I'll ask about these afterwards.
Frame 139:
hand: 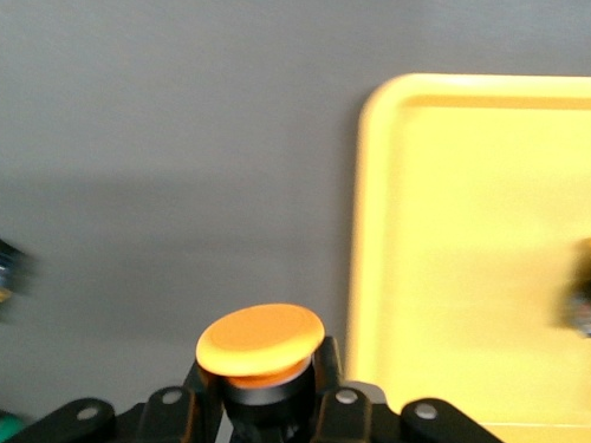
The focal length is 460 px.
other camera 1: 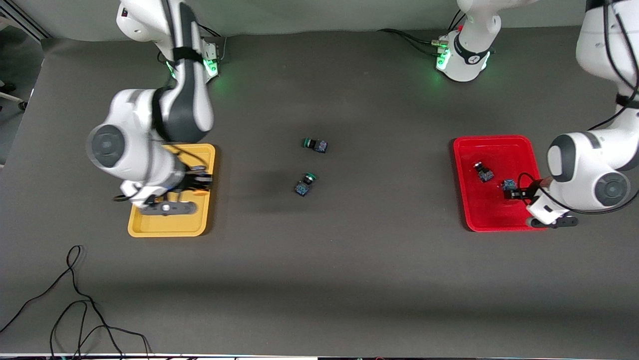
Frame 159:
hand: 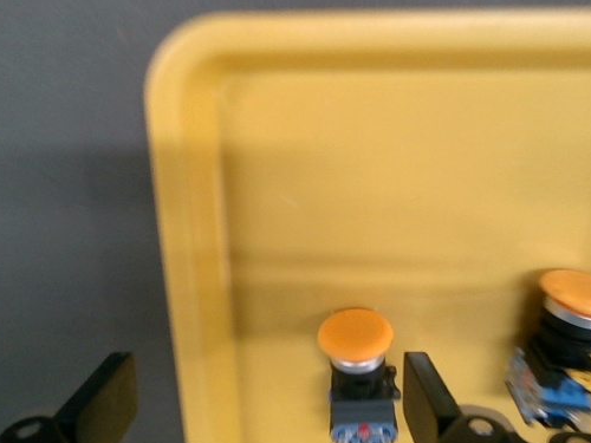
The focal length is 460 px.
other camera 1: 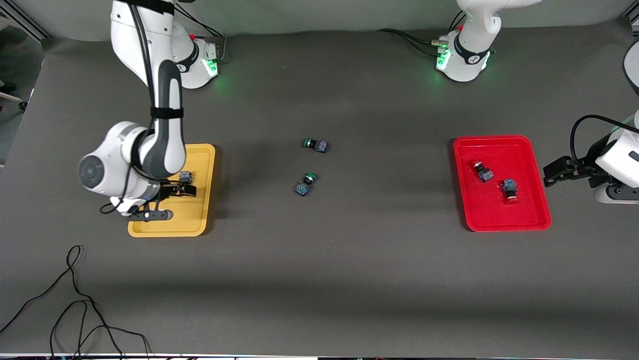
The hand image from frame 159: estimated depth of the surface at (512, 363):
262 millimetres
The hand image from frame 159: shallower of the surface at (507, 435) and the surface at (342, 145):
the surface at (507, 435)
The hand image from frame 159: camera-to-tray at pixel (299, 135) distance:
227 millimetres
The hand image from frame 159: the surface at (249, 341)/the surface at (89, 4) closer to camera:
the surface at (89, 4)
